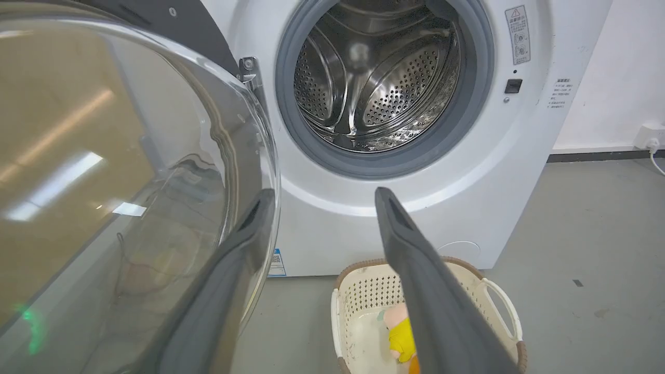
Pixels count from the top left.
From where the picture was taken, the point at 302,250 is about 23 in away.
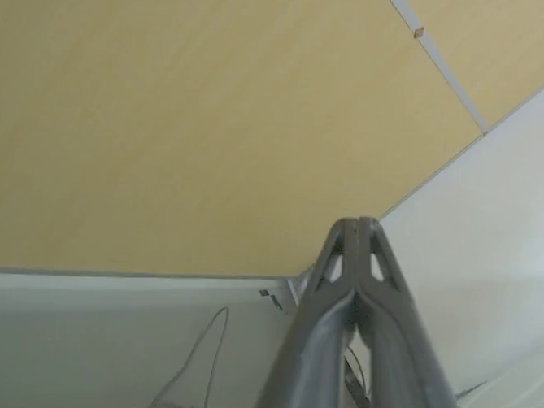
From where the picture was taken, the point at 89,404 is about 27 in away.
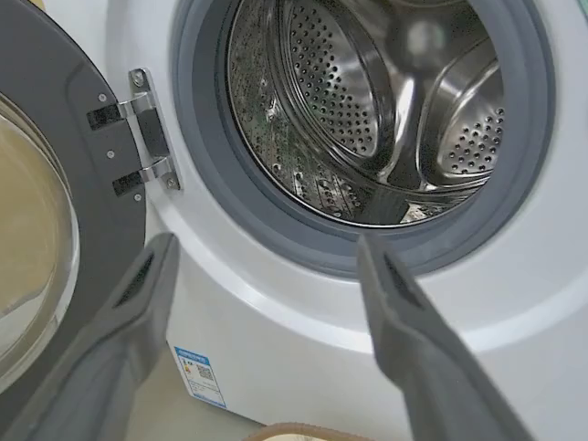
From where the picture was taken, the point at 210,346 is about 24 in away.
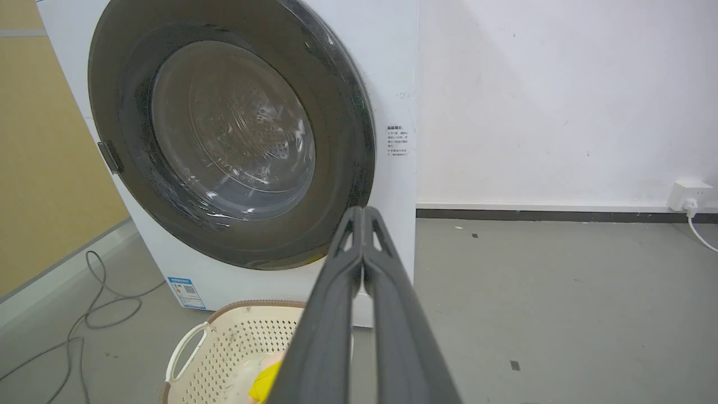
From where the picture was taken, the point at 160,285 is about 34 in away.
